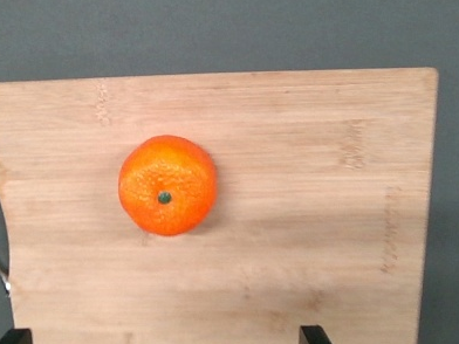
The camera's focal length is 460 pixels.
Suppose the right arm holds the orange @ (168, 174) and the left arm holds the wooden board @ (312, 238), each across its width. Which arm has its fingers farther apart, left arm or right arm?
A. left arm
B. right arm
A
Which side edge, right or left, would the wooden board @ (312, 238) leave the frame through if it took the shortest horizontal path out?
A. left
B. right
B
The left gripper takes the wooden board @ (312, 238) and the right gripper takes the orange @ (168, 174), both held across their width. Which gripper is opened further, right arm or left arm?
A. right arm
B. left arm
B
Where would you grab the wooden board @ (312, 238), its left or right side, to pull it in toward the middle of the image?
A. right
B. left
B
